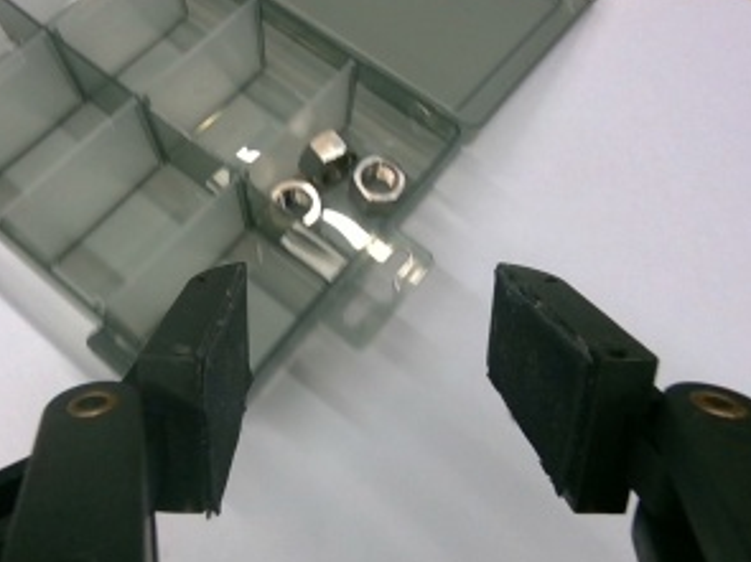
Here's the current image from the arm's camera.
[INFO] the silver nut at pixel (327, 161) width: 20 mm
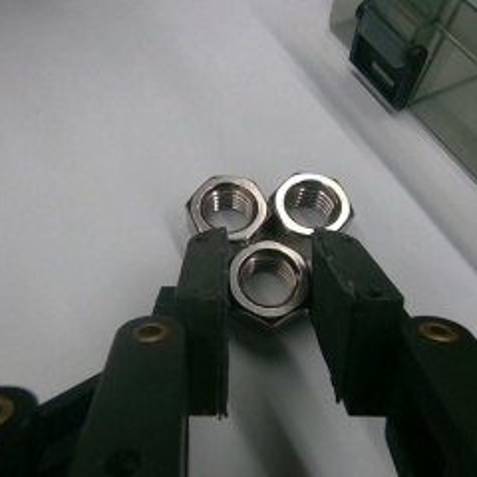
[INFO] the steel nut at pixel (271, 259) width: 16 mm
